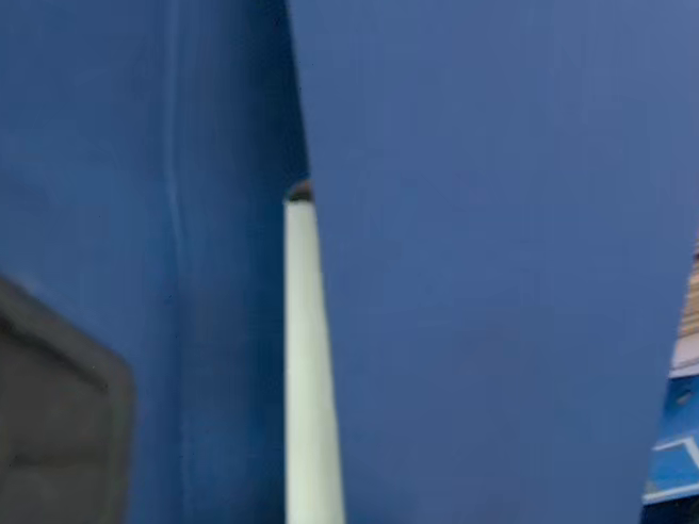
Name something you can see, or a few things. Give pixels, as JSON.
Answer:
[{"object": "white letter paper", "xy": [309, 385]}]

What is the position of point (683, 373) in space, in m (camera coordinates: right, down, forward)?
(0.119, 0.036, 0.260)

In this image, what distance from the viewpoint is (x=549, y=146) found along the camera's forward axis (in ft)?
0.325

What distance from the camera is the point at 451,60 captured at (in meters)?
0.093

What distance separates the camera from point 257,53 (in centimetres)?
8.7

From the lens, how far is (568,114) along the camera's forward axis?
9.9cm

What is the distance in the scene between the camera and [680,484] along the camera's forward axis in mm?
267

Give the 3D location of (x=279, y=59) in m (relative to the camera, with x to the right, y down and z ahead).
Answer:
(-0.009, -0.025, 0.090)

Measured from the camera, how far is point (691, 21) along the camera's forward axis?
3.96 inches

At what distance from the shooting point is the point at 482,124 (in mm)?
96

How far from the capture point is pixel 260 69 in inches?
3.45
